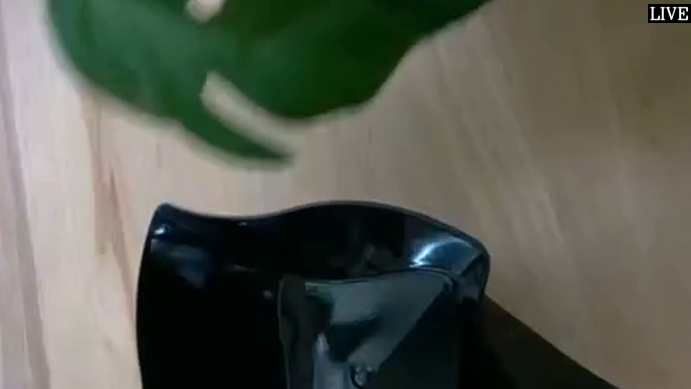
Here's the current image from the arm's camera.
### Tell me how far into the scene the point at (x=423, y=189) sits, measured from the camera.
The point at (x=423, y=189) sits 13.7 cm from the camera.

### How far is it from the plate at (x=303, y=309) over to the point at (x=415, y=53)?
The distance separating the plate at (x=303, y=309) and the point at (x=415, y=53) is roughly 8.0 cm.

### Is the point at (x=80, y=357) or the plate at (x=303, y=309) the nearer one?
For the point at (x=80, y=357) versus the plate at (x=303, y=309), closer to the camera is the plate at (x=303, y=309).

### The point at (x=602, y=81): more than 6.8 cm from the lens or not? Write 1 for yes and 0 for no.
1

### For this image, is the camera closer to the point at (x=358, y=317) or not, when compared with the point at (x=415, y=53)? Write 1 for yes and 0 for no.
1

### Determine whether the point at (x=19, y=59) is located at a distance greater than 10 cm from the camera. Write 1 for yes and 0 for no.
1

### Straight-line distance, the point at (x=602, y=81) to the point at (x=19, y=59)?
In the real scene, the point at (x=602, y=81) and the point at (x=19, y=59) are separated by 23.2 cm, point to point.

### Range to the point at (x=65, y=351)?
The point at (x=65, y=351) appears at a camera distance of 19.2 cm.

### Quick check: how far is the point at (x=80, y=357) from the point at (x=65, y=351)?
Measured in 3D, the distance from the point at (x=80, y=357) to the point at (x=65, y=351) is 0.9 cm.

